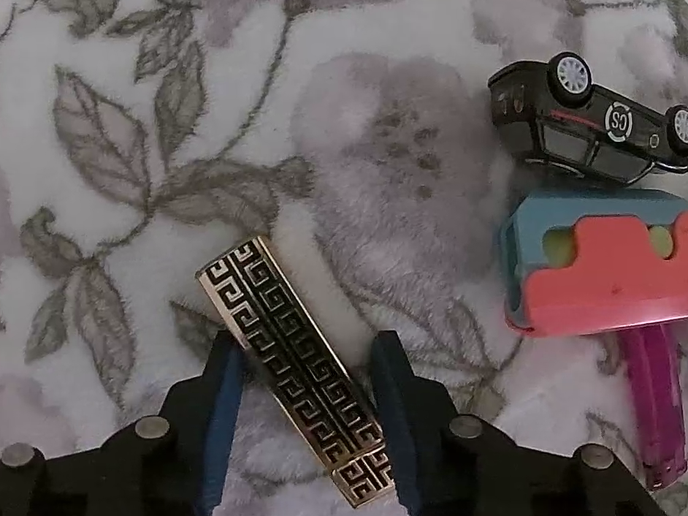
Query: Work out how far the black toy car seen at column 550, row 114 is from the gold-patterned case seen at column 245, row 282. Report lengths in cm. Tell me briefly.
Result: Looks like 9.3 centimeters.
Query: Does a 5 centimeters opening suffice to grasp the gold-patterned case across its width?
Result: Yes
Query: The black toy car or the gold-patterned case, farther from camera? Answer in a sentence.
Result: I'd go with the gold-patterned case.
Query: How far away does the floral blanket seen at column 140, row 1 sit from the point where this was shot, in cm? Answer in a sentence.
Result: It's 13.4 centimeters away.
